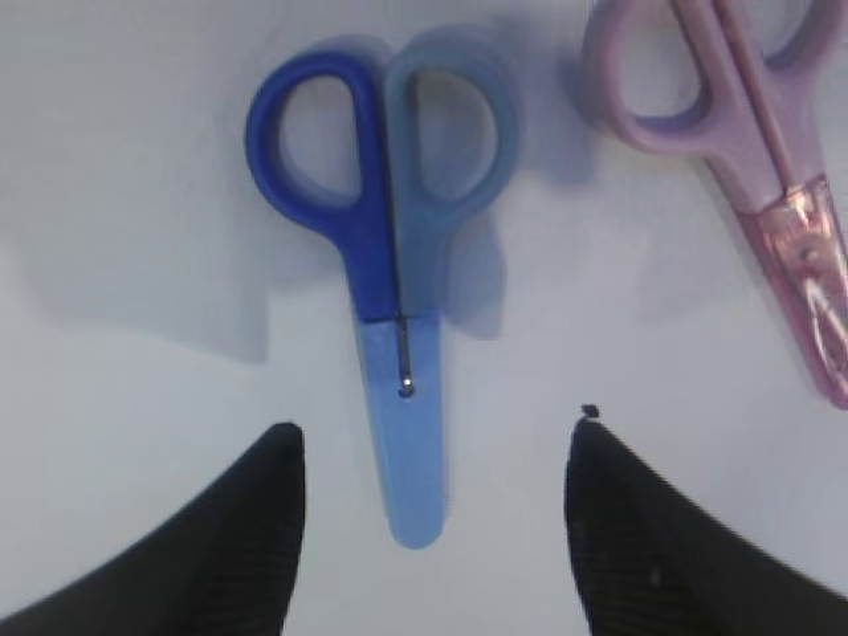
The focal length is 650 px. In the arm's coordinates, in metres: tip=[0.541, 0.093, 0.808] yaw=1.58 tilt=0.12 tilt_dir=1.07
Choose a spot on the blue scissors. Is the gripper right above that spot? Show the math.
Blue scissors: at (390, 235)
Where the gripper would land: (421, 385)
Offset right in the image ≈ -0.007 m
Offset up in the image ≈ 0.036 m
Image right, in the arm's axes = (cos(yaw), sin(yaw)) = (cos(1.58), sin(1.58)) = (-0.009, 1.000)
Image up, in the arm's axes = (-sin(yaw), cos(yaw)) = (-1.000, -0.009)
Move = offset right * image right + offset up * image up = -0.007 * (-0.009, 1.000) + 0.036 * (-1.000, -0.009) = (-0.036, -0.007) m
Target = tip + move = (0.541, 0.093) + (-0.036, -0.007) = (0.505, 0.086) m
Length of the move = sqrt((-0.036)^2 + (-0.007)^2) = 0.037 m
Lined up (within 0.02 m)? 0.037 >= 0.02, so no
